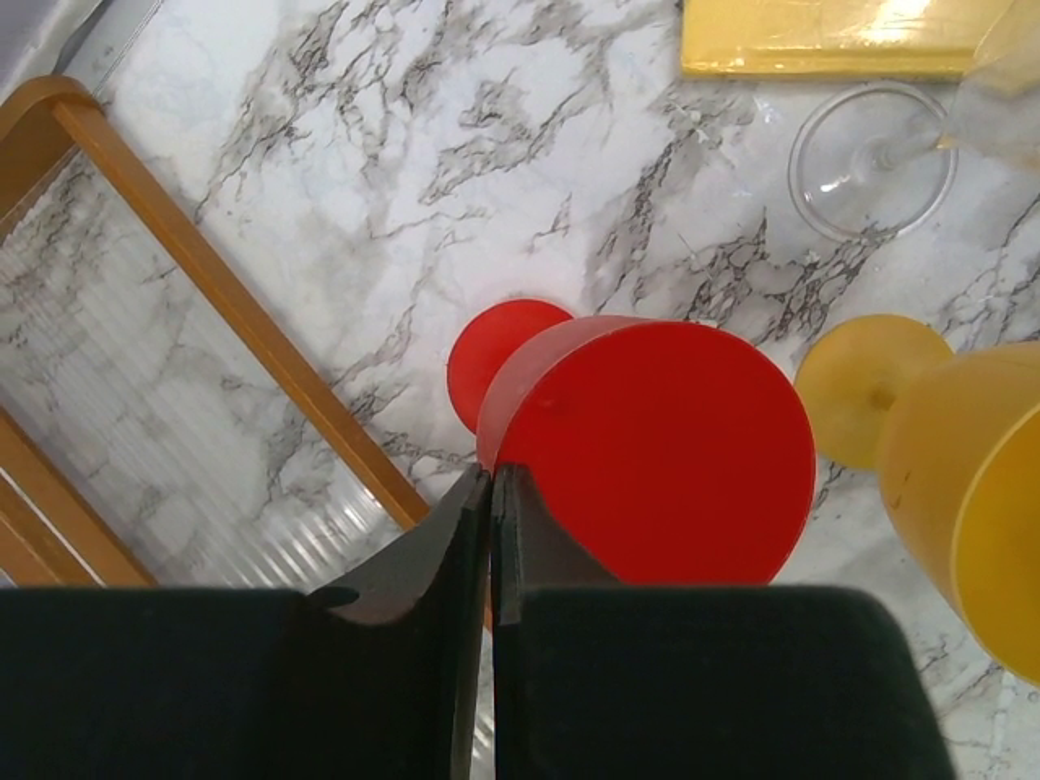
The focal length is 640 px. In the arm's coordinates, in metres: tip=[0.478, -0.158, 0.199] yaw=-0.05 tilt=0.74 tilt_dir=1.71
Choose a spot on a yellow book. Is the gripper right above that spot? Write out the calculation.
Yellow book: at (782, 39)
Spot straight below the gripper: (566, 383)
Offset right in the picture ≈ 0.093 m
Offset up in the picture ≈ 0.151 m
Picture right, in the arm's axes = (cos(yaw), sin(yaw)) = (cos(-0.05), sin(-0.05)) = (0.999, -0.050)
Picture up, in the arm's axes = (-sin(yaw), cos(yaw)) = (0.050, 0.999)
Move = offset right · picture right + offset up · picture up = 0.093 · (0.999, -0.050) + 0.151 · (0.050, 0.999) = (0.100, 0.146) m
Goal = tip + move = (0.478, -0.158) + (0.100, 0.146) = (0.578, -0.012) m
Distance to move = √(0.100² + 0.146²) = 0.177 m
Lined up (within 0.02 m)? 0.177 ≥ 0.02, so no
